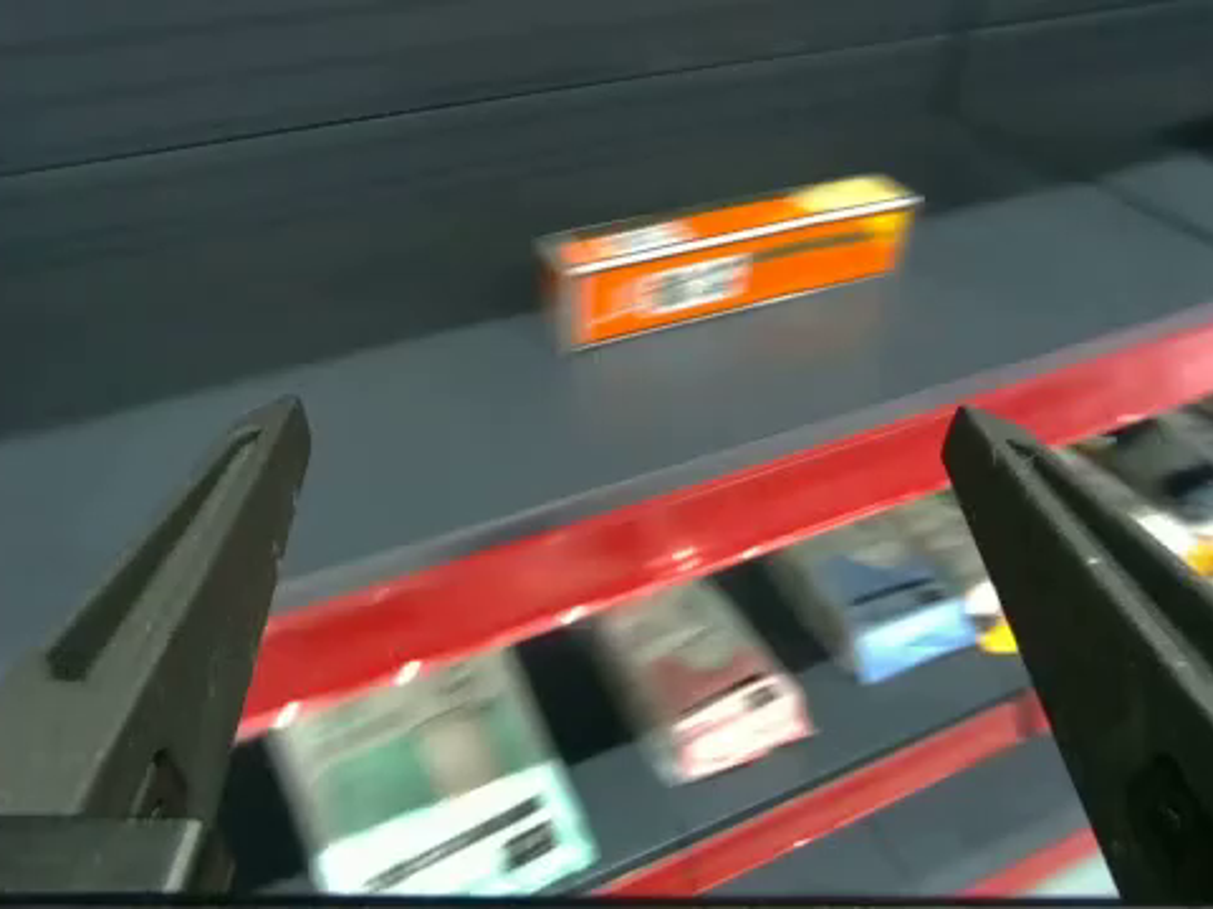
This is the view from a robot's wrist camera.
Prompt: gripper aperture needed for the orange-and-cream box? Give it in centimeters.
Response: 5.2 centimetres

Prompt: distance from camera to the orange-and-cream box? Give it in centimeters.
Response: 40.5 centimetres

